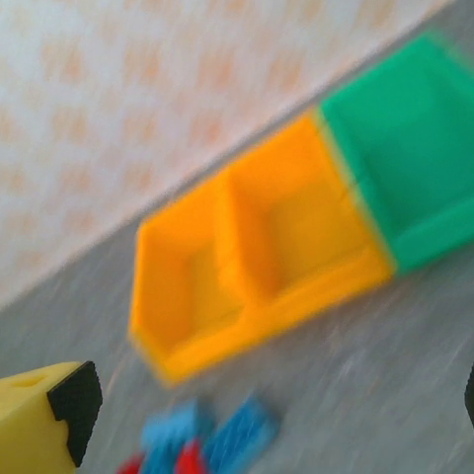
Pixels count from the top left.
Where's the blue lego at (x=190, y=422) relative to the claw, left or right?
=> left
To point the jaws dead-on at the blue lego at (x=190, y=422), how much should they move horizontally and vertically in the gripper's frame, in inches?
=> 3.1 left; 8.8 down
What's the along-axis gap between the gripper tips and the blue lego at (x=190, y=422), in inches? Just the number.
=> 6.4
